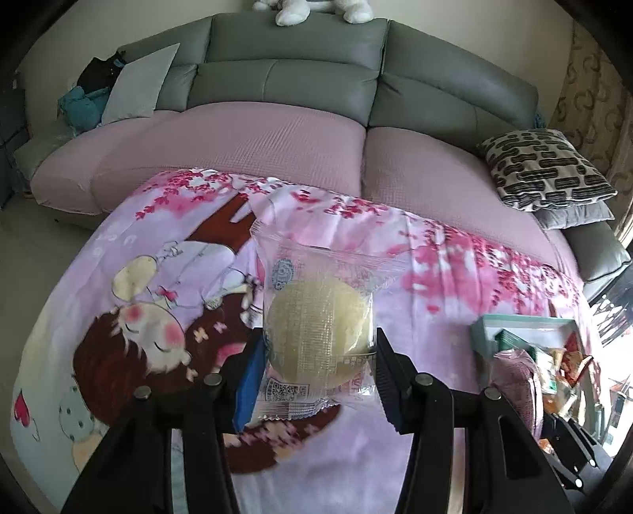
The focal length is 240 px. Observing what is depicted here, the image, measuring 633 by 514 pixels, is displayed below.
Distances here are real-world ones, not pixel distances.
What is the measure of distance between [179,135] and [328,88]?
0.554 m

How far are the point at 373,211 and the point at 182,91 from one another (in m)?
1.051

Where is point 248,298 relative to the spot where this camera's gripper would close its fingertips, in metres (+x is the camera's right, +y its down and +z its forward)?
(-0.069, -0.008, 0.112)

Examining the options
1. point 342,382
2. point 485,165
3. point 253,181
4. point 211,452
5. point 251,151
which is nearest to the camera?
point 211,452

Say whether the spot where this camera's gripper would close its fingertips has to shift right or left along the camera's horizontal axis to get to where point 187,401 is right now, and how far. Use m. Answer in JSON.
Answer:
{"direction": "left", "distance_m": 0.041}

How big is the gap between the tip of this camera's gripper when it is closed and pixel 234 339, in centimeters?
12.0

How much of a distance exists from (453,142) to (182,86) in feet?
3.825

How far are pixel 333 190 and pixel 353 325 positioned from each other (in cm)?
37.6

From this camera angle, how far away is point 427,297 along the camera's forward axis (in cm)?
27.5

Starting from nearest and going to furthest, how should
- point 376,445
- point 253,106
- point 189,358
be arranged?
point 376,445, point 189,358, point 253,106

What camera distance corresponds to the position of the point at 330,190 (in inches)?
16.93

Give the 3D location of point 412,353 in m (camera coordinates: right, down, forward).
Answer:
(0.101, 0.085, 0.229)

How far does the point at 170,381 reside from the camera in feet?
0.584

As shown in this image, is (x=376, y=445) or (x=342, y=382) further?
(x=376, y=445)

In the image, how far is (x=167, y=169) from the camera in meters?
0.427

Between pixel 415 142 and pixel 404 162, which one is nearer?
pixel 404 162

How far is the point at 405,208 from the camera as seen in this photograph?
41.5 cm

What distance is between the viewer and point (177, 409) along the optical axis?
2.49 inches

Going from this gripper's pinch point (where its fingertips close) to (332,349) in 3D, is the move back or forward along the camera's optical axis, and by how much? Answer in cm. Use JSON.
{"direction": "back", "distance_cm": 3.5}

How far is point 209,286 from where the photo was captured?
239 mm

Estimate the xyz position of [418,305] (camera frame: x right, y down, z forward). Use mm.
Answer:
(121, 38, 267)

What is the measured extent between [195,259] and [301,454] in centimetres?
22.9

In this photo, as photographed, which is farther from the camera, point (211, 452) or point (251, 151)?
point (251, 151)

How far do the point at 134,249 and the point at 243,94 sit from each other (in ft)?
2.639

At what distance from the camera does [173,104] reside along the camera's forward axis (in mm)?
752

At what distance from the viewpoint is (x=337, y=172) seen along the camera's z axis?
18.43 inches

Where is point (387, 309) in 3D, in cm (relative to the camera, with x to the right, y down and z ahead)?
(7.9, 4.1, 25.9)
